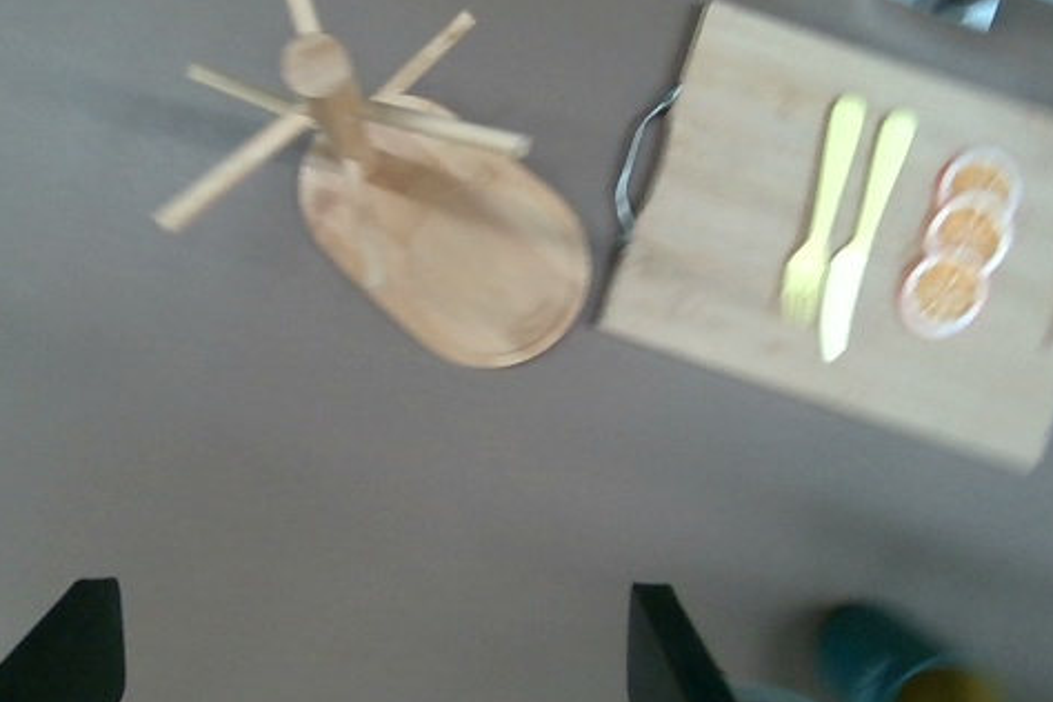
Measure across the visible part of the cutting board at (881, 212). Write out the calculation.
Physical span ~ 24.3 cm
Edges: (817, 404), (929, 71)
Span in pixels = sqrt((929 - 817)**2 + (404 - 71)**2) = 351 px
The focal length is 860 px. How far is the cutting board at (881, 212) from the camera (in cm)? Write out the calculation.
Depth = focal length * physical span / span in pixels = 860 * 24.3 / 351 = 59.5 cm
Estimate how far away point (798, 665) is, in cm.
62.5
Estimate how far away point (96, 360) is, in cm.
60.6
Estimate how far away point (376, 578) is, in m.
0.616
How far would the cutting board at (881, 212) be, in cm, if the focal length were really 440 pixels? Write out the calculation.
Depth = focal length * physical span / span in pixels = 440 * 24.3 / 351 = 30.5 cm
